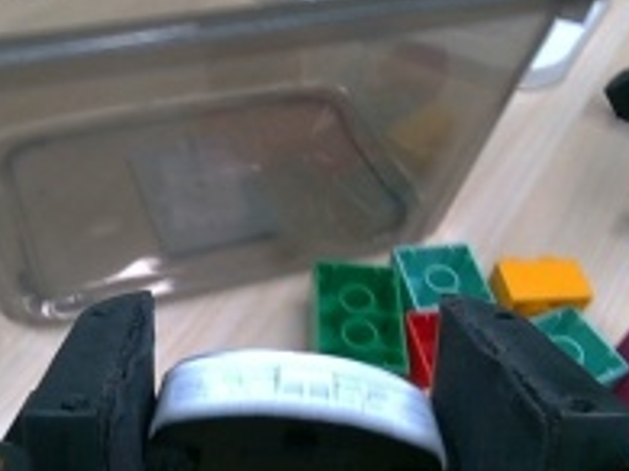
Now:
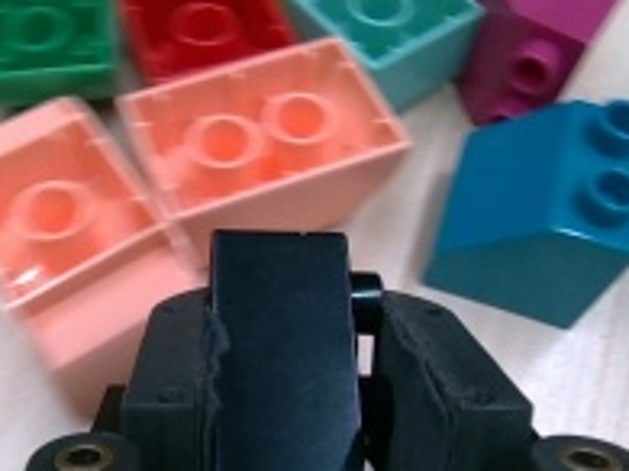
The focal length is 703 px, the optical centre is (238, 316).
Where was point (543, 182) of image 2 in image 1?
out of view
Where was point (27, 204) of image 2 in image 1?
hidden
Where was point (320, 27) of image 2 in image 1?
hidden
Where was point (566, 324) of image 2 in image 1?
out of view
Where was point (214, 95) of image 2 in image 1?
hidden
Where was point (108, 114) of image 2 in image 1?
hidden
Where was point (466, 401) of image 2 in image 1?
on the gripper
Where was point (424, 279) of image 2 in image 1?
out of view
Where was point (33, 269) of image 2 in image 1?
out of view
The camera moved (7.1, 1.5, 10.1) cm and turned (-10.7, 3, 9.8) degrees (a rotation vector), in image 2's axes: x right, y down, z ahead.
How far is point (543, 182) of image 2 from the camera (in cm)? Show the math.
Match in image 1: out of view, so can't triangulate
Depth by eye ≈ 12.6 cm
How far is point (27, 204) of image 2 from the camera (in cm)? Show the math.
Match in image 1: hidden, so can't triangulate
Depth by eye ≈ 13.0 cm
